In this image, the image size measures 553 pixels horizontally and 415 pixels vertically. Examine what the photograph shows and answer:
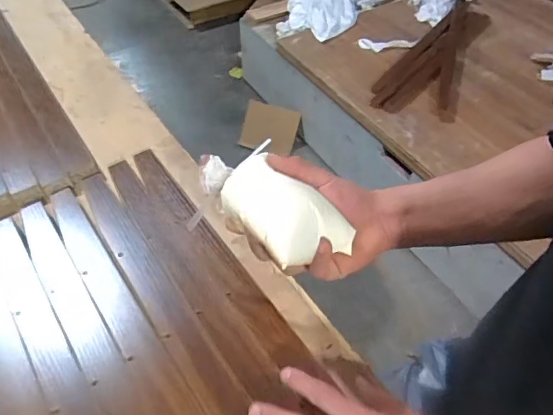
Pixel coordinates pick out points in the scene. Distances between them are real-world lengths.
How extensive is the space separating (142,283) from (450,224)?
1.114 ft

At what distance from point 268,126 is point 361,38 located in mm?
487

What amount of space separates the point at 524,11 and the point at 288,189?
2064 mm

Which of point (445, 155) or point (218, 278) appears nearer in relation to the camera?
point (218, 278)

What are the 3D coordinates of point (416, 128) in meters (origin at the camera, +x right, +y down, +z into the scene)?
(0.444, -0.251, 1.482)

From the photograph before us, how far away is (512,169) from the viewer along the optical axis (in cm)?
42.9

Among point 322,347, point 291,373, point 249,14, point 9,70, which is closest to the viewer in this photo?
point 291,373

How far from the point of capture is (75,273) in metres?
0.54

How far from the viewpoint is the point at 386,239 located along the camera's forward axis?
1.456 ft

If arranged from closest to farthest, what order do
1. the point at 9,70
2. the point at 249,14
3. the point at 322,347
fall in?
the point at 322,347 → the point at 9,70 → the point at 249,14

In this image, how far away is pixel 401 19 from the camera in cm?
190.6

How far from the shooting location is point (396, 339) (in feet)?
4.93

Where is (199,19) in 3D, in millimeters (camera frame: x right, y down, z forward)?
(-430, -1054, 2615)

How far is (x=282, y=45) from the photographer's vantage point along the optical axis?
1.84 meters

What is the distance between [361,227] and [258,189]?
4.13 inches

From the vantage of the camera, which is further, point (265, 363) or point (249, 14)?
point (249, 14)

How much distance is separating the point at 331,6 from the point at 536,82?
81.7 cm

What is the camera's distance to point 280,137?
6.024ft

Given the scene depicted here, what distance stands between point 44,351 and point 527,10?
7.344 ft

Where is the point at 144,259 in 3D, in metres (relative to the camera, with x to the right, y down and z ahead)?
(-0.158, 0.062, 0.560)

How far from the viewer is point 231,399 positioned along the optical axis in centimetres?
44.8

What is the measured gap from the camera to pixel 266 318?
1.673 ft

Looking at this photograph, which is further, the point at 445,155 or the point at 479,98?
the point at 479,98
